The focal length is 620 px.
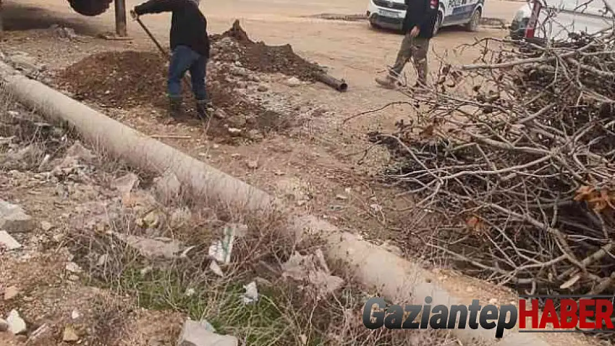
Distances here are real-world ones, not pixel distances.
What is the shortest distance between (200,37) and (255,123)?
3.37 feet

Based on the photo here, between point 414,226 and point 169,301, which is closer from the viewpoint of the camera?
point 169,301

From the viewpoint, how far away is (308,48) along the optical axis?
35.7 ft

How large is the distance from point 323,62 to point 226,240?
22.1ft

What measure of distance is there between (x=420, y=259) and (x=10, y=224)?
241cm

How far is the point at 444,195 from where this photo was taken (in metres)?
4.74

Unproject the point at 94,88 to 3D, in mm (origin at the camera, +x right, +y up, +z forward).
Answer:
(-2412, 960, 6969)

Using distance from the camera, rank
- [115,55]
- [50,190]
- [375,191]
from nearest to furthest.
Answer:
[50,190]
[375,191]
[115,55]

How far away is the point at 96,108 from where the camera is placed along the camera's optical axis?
21.3ft

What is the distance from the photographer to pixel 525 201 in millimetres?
3863

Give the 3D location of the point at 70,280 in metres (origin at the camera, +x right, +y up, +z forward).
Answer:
(-1.20, -0.54, 3.10)

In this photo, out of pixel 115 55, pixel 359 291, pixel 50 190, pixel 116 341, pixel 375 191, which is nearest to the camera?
pixel 116 341

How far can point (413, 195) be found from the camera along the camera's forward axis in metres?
5.13

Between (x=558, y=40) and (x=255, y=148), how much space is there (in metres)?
2.77

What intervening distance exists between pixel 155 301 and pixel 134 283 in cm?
17

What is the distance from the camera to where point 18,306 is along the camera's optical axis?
2.88 metres

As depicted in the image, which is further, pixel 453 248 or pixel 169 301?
pixel 453 248

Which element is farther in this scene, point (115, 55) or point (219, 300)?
point (115, 55)

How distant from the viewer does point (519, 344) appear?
9.71 ft

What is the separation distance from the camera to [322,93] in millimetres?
7816

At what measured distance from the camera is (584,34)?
4449mm

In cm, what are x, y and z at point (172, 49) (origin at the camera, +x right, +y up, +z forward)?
(-135, 123, 614)

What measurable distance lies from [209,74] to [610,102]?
17.0 ft
